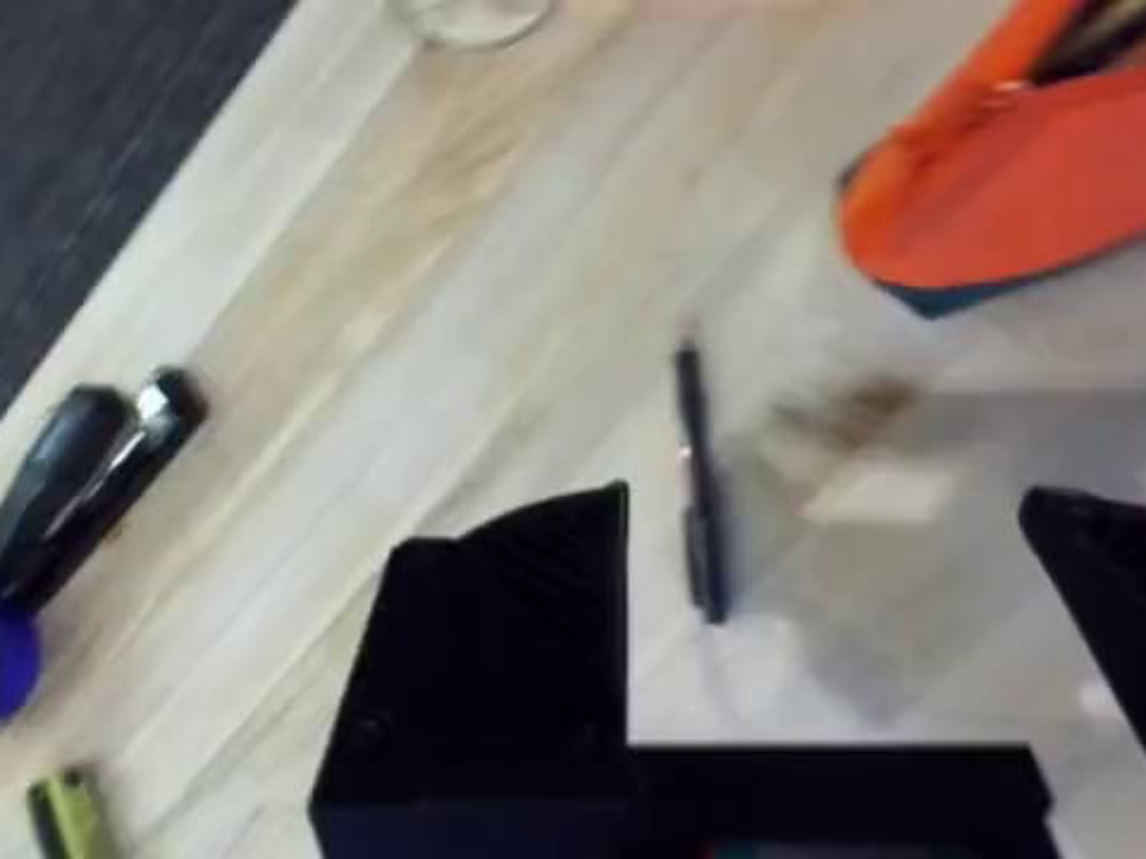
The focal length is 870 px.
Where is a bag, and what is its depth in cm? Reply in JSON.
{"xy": [1116, 144], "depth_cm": 29.2}
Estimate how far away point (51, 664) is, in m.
0.545
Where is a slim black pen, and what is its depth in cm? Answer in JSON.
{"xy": [698, 480], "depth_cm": 40.5}
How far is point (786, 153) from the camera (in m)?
0.406
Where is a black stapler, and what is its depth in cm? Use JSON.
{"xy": [91, 480], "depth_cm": 49.9}
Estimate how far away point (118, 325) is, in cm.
53.9
